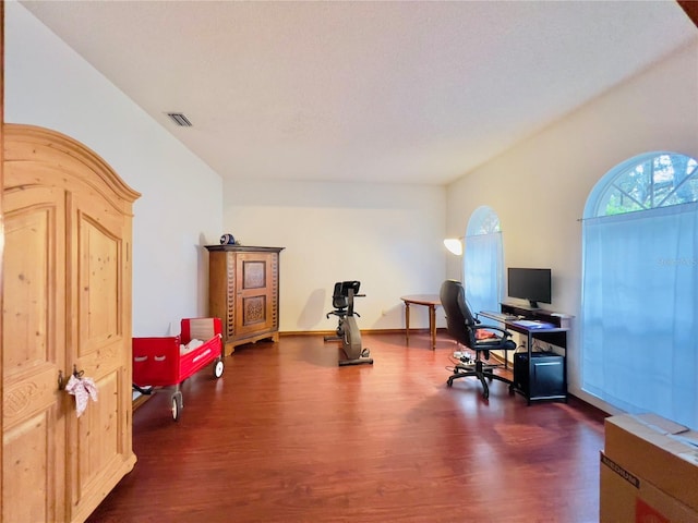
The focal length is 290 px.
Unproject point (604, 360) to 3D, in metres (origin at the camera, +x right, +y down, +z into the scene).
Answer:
(2.27, 0.88, 2.58)

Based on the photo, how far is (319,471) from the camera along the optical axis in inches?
75.7

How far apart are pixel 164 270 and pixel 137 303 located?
0.57 m

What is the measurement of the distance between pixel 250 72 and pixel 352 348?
3200mm

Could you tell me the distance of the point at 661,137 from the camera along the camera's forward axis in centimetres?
217

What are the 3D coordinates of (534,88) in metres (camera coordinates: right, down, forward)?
(1.56, -1.45, 2.43)

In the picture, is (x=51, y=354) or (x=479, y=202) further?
(x=479, y=202)

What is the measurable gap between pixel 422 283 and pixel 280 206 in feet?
10.1

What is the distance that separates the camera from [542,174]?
129 inches

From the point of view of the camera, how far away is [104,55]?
2070 mm

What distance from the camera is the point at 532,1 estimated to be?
63.4 inches

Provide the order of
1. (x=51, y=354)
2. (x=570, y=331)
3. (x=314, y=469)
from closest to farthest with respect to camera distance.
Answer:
(x=51, y=354), (x=314, y=469), (x=570, y=331)

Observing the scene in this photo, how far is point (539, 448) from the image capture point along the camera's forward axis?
7.09 ft

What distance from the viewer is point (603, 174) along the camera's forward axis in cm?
260

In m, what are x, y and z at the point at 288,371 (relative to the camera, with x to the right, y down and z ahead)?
(-0.76, 1.38, 3.65)

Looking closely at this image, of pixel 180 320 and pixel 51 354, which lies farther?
pixel 180 320

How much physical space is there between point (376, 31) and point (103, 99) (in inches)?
87.0

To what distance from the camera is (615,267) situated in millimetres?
2467

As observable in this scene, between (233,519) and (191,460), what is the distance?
0.65 meters

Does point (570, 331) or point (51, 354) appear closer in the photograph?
point (51, 354)

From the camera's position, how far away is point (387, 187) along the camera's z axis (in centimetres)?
561

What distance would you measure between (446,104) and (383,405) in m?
2.90

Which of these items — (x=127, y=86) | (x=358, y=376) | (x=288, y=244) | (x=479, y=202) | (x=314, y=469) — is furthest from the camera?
(x=288, y=244)
